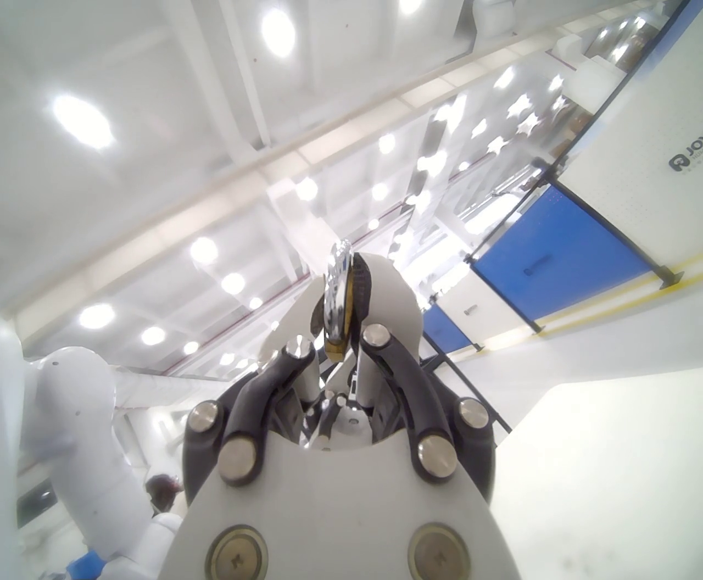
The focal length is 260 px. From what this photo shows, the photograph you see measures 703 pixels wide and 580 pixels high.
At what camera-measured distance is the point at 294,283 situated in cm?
554.0

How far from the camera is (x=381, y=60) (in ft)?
10.461

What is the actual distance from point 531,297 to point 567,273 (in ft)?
1.960

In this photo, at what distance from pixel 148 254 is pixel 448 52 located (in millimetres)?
4860

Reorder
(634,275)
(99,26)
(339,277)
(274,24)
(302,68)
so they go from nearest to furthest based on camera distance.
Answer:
(339,277) < (99,26) < (634,275) < (274,24) < (302,68)

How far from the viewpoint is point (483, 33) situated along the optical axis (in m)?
3.687

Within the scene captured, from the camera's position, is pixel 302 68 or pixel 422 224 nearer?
pixel 302 68

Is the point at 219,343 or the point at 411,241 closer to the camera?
the point at 219,343

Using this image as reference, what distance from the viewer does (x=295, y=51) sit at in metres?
2.547

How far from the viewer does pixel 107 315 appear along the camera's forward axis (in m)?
3.079

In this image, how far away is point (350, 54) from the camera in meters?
2.901

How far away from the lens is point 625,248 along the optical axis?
1.824m

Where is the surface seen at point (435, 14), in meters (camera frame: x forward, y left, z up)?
(3.121, -1.156, 3.394)

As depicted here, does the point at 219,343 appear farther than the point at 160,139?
Yes

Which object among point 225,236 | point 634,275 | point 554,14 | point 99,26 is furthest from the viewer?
point 554,14

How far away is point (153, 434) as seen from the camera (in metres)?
4.378

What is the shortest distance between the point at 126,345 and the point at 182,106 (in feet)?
10.851

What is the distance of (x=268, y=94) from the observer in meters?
2.709

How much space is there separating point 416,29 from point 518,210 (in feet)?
8.849

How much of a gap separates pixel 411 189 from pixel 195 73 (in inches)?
166.91

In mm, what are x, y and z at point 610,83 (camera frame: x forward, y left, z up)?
(3828, -4373, 3245)

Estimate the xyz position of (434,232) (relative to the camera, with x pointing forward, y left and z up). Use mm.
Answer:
(6309, -2136, 1158)

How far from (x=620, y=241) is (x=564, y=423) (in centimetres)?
221.4
